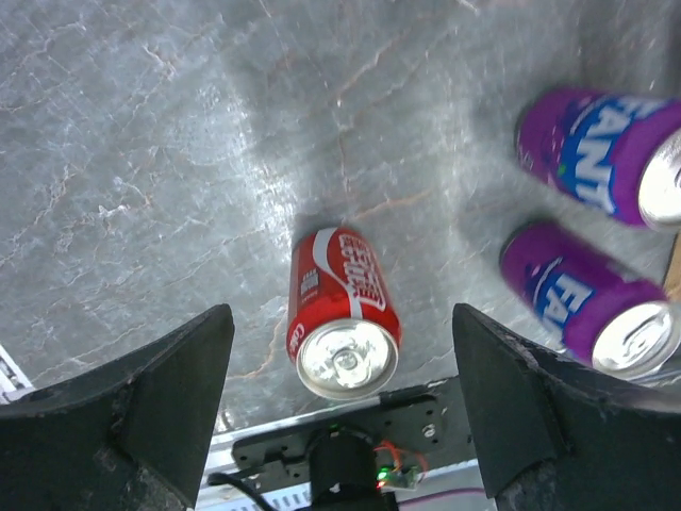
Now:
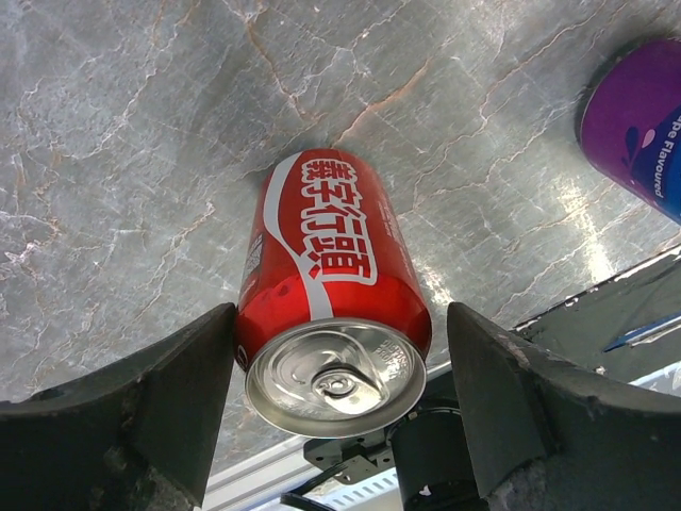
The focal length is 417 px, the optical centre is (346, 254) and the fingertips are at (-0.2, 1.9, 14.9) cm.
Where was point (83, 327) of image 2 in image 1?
[117, 281]
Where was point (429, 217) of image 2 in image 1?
[398, 282]
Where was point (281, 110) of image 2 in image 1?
[337, 183]
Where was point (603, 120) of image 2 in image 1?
[515, 256]
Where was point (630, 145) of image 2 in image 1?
[526, 273]
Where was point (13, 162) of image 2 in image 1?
[150, 150]
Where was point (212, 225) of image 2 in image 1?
[257, 238]
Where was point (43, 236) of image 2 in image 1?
[135, 204]
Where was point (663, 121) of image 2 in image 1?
[544, 265]
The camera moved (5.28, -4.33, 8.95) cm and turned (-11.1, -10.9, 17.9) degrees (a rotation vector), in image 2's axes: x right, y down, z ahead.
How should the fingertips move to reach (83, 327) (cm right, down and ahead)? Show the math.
In image 1: (117, 281)
Lens distortion: small
Corrected for the turn = (117, 281) rotated by (11.1, 10.9, -17.9) degrees = (217, 254)
Parallax in x = 217 − 83 = 134 px
Pixels from centre = 217 − 346 = -129 px
Depth = (focal length × move right − pixels from centre × move ahead) ÷ parallax = (417 × 5.28 − (-129) × 8.95) ÷ 134 = (2201.76 − (-1154.55)) ÷ 134 = 3356.31 ÷ 134 = 25.0 cm
Right of the camera ≈ -16.0 cm
Down from the camera ≈ 4.4 cm
Offset = (right, down, depth) − fingertips = (-16.0, 4.4, 25.0) − (-0.2, 1.9, 14.9) = (-15.8, 2.5, 10.1) cm
Is that point where the fingertips would close? no
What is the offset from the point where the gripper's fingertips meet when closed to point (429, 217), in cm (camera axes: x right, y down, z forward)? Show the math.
In image 1: (398, 282)
Lens distortion: small
Corrected for the turn = (398, 282) rotated by (11.1, 10.9, -17.9) degrees = (475, 170)
Parallax in y = 170 − 217 = -47 px
Pixels from centre = 170 − 254 = -84 px
Depth = (focal length × move down − pixels from centre × move ahead) ÷ parallax = (417 × (-4.33) − (-84) × 8.95) ÷ (-47) = (-1805.61 − (-751.8)) ÷ (-47) = -1053.81 ÷ (-47) = 22.4 cm
Right of the camera = (x − centre x) × depth ÷ focal length = (429 − 346) × 22.4 ÷ 417 = 4.5 cm
Down from the camera = (y − centre y) × depth ÷ focal length = (217 − 254) × 22.4 ÷ 417 = -2.0 cm
Offset = (right, down, depth) − fingertips = (4.5, -2.0, 22.4) − (-0.2, 1.9, 14.9) = (4.7, -3.9, 7.5) cm
Is that point where the fingertips would close? no
